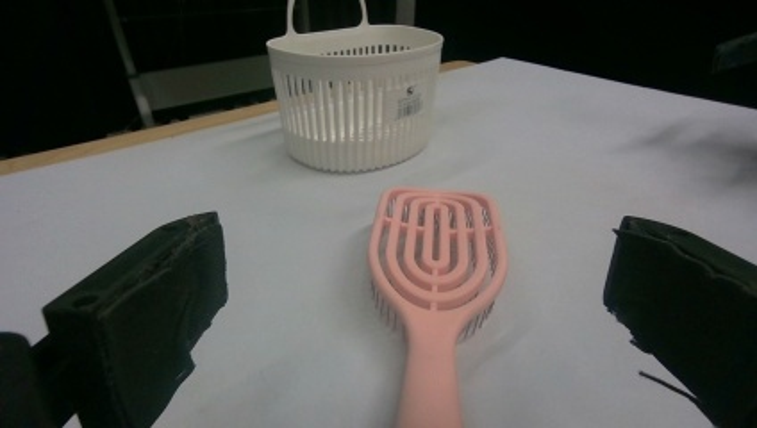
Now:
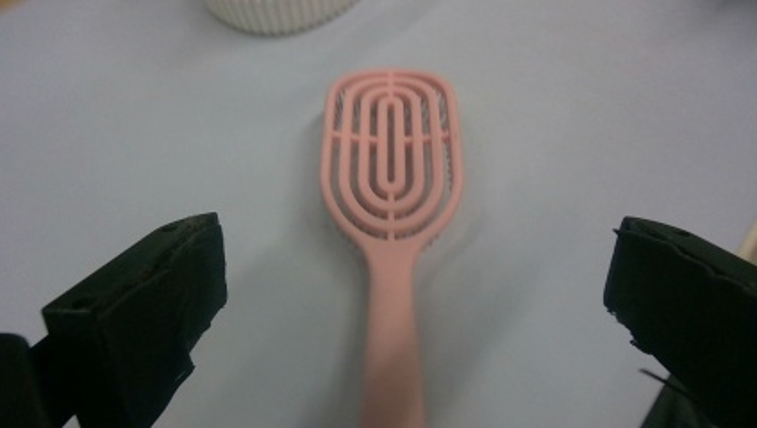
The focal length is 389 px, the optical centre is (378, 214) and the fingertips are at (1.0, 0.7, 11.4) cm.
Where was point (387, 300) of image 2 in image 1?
[427, 363]
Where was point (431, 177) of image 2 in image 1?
[474, 260]
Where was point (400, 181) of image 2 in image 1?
[445, 260]
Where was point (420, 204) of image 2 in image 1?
[463, 281]
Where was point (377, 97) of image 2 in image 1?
[425, 202]
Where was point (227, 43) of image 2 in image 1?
[297, 175]
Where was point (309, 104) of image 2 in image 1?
[360, 218]
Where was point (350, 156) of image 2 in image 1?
[399, 237]
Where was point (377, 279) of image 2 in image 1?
[417, 343]
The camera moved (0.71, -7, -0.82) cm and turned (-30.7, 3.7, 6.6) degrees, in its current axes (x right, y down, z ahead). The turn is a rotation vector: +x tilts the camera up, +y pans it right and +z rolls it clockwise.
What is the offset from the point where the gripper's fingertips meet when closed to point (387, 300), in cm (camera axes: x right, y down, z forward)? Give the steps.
In image 1: (427, 363)
Lens distortion: small
With the camera's turn undone = (427, 363) rotated by (30.7, -3.7, -6.6) degrees = (403, 143)
Disparity in y = 143 - 300 = -157 px
Pixels from centre = 143 - 214 = -71 px
Depth = (focal length × move down - pixels from centre × move ahead) / disparity = (389 × (-7) - (-71) × (-0.82)) / (-157) = (-2723 - 58.22) / (-157) = -2781.22 / (-157) = 17.7 cm
Right of the camera = (x - centre x) × depth / focal length = (387 - 378) × 17.7 / 389 = 0.4 cm
Down from the camera = (y - centre y) × depth / focal length = (300 - 214) × 17.7 / 389 = 3.9 cm
Offset = (right, down, depth) - fingertips = (0.4, 3.9, 17.7) - (1.0, 0.7, 11.4) = (-0.6, 3.2, 6.3) cm
Between the fingers? no
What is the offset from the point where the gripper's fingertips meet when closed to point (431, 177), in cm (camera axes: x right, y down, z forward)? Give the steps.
In image 1: (474, 260)
Lens distortion: small
With the camera's turn undone = (474, 260) rotated by (30.7, -3.7, -6.6) degrees = (447, 31)
Disparity in y = 31 - 177 = -146 px
Pixels from centre = 31 - 214 = -183 px
Depth = (focal length × move down - pixels from centre × move ahead) / disparity = (389 × (-7) - (-183) × (-0.82)) / (-146) = (-2723 - 150.06) / (-146) = -2873.06 / (-146) = 19.7 cm
Right of the camera = (x - centre x) × depth / focal length = (431 - 378) × 19.7 / 389 = 2.7 cm
Down from the camera = (y - centre y) × depth / focal length = (177 - 214) × 19.7 / 389 = -1.9 cm
Offset = (right, down, depth) - fingertips = (2.7, -1.9, 19.7) - (1.0, 0.7, 11.4) = (1.7, -2.6, 8.3) cm
Between the fingers? no
